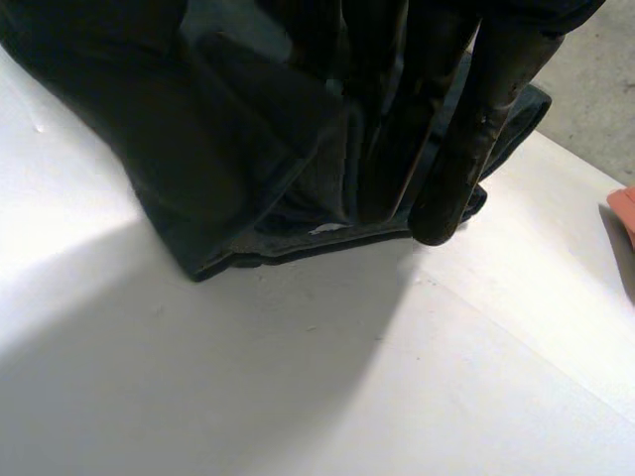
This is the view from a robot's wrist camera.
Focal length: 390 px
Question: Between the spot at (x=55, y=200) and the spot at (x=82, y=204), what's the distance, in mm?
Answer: 8 mm.

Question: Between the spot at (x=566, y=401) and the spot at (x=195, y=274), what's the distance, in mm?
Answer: 151 mm.

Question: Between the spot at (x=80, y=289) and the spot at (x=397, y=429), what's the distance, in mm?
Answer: 101 mm.

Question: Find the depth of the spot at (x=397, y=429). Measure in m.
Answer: 0.116 m.

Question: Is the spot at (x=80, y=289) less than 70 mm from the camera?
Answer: No.

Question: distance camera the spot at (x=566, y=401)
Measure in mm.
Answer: 154 mm.

